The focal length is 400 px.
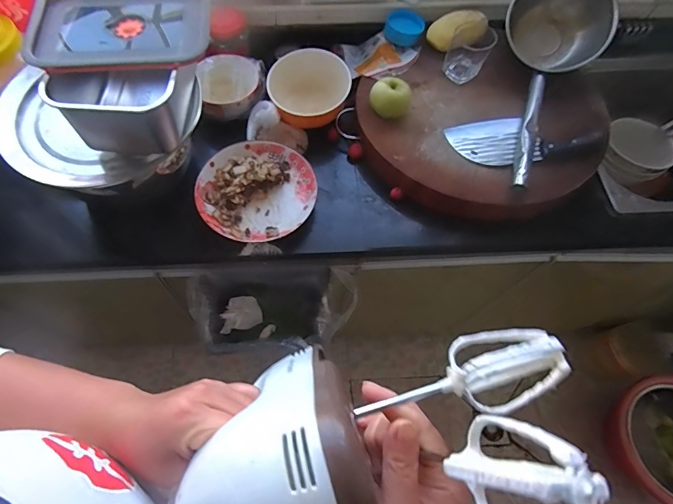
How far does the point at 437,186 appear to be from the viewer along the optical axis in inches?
25.58

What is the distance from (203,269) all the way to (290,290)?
17.1 cm

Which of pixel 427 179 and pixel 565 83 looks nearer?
pixel 427 179

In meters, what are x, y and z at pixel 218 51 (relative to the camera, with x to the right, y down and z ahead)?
(-0.227, -0.382, 0.733)

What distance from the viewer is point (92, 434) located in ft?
0.856

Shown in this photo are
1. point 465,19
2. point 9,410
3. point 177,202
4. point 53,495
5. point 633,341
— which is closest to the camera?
point 53,495

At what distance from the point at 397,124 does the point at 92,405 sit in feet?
2.026

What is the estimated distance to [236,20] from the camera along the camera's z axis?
702 millimetres

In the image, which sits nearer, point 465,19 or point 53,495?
point 53,495

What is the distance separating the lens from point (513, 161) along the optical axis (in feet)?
2.223

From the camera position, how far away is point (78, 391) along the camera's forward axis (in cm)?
28.7

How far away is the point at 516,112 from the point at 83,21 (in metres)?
0.688

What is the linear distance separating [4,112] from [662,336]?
70.20 inches

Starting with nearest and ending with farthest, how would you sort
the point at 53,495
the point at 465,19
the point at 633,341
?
the point at 53,495 < the point at 465,19 < the point at 633,341

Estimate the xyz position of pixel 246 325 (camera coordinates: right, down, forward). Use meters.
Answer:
(-0.176, 0.142, 0.750)

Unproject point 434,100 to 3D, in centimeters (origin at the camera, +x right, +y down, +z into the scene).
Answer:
(17.3, -27.4, 74.0)

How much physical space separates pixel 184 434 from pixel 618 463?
1.455 metres

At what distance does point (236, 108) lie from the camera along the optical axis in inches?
27.09

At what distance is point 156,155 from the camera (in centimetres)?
52.4

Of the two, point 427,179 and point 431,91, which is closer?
point 427,179

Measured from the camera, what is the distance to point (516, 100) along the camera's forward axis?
2.461ft

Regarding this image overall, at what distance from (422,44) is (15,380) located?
2.651 ft

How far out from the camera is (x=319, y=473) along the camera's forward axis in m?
0.188
